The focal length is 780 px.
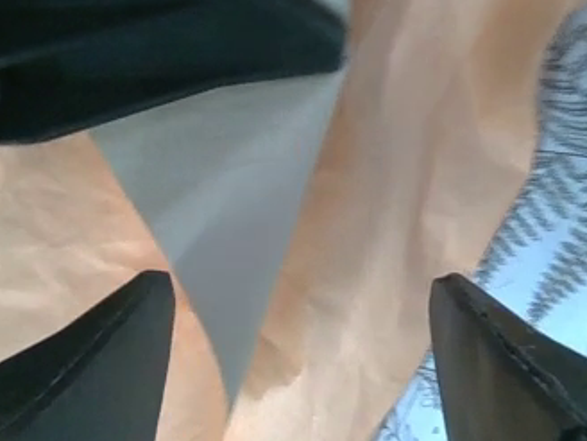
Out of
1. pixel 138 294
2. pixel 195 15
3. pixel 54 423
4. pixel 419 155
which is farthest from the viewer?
pixel 419 155

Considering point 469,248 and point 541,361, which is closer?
point 541,361

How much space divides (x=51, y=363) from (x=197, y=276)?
73 millimetres

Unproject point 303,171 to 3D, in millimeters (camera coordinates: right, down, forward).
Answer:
(2, -12, 182)

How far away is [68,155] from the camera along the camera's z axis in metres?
0.179

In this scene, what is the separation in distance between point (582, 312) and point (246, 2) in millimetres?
126

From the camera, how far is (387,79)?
8.35 inches

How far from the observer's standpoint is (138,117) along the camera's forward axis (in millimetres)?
170

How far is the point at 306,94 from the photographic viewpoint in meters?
0.175

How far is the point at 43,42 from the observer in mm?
143

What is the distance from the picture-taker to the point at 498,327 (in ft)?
0.367

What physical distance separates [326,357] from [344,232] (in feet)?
0.127

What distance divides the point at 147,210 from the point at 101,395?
0.069 metres

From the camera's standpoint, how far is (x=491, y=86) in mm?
202

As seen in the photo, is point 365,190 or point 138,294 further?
point 365,190

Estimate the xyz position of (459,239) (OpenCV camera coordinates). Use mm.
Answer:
(47, 5, 221)

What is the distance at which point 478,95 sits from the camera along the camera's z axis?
204 millimetres

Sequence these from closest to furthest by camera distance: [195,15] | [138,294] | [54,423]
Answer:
[54,423], [138,294], [195,15]

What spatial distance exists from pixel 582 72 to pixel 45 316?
14.8cm

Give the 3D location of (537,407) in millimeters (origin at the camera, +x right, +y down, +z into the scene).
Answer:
(27, 20, 84)

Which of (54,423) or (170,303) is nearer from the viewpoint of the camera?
(54,423)

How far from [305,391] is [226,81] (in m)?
0.112

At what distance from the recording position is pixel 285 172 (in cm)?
17.9
